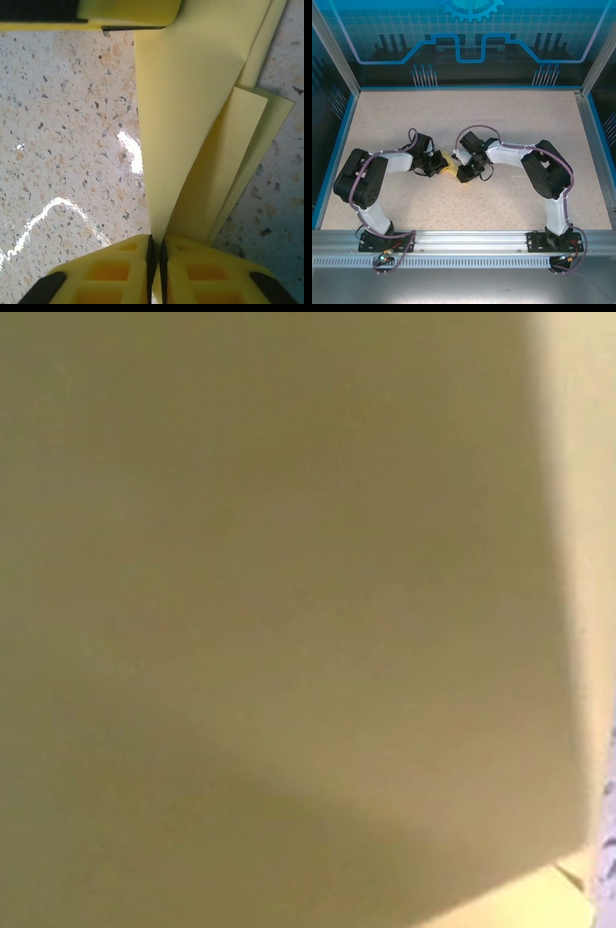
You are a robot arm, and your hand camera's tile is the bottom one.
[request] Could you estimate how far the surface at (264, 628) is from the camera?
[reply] 0.066 m
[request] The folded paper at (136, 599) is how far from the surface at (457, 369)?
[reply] 0.024 m
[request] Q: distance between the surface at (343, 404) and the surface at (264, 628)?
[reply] 0.013 m
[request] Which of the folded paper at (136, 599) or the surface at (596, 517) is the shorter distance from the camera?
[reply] The folded paper at (136, 599)
